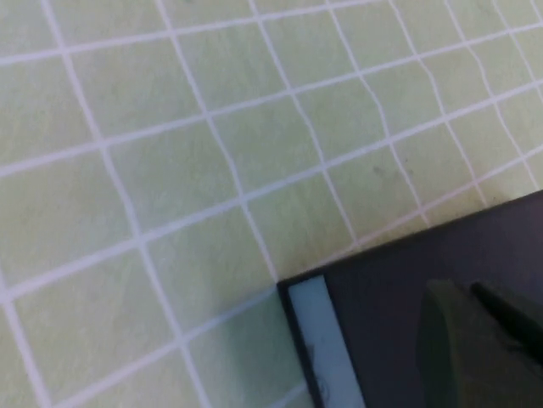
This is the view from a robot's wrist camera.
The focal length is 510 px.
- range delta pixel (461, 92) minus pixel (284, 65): 5.6 centimeters
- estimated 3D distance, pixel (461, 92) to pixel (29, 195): 24.1 centimeters
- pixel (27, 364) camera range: 16.7 centimeters
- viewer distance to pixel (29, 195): 18.1 centimeters
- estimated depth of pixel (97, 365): 17.6 centimeters
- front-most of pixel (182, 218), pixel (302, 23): Pixel (182, 218)
